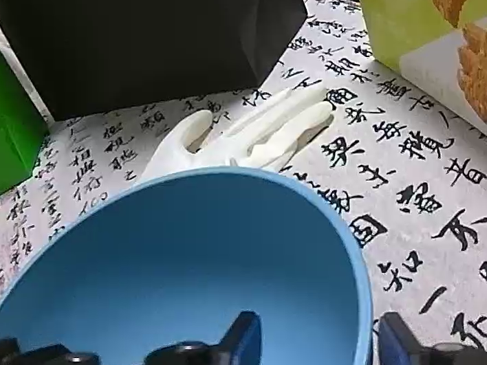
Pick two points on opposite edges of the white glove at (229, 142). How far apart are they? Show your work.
True size ≈ 12.2 cm
Edges: (147, 163), (331, 118)
Size in the image = √((331 − 147)² + (163 − 118)²) = 189 px
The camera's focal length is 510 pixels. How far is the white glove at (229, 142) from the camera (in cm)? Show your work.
Distance from the camera = focal length × true size ÷ size in the image = 510 × 12.2 ÷ 189 = 32.9 cm
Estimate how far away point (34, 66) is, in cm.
43.4
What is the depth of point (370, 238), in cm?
24.1
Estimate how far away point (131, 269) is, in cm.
20.7
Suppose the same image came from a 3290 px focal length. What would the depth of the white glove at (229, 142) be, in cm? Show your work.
Distance from the camera = focal length × true size ÷ size in the image = 3290 × 12.2 ÷ 189 = 212.4 cm
